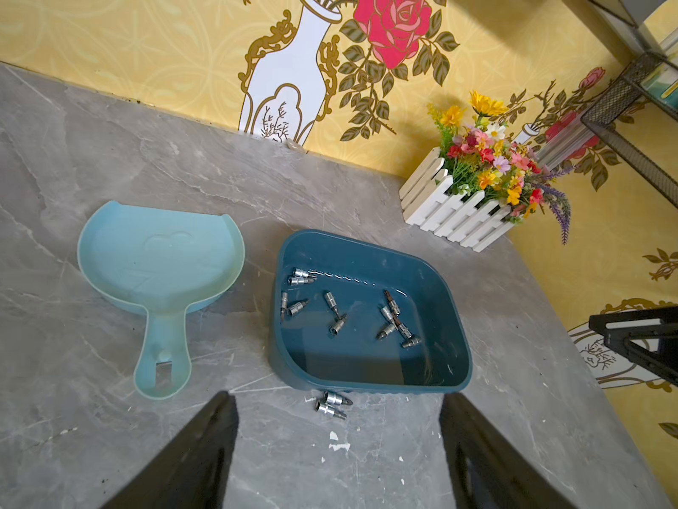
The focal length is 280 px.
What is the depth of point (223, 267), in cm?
33.0
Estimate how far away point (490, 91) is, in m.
0.566
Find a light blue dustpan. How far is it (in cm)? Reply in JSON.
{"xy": [161, 260], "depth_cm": 30.3}
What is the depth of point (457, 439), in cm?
8.3
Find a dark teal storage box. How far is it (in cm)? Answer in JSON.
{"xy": [348, 361], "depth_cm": 33.8}
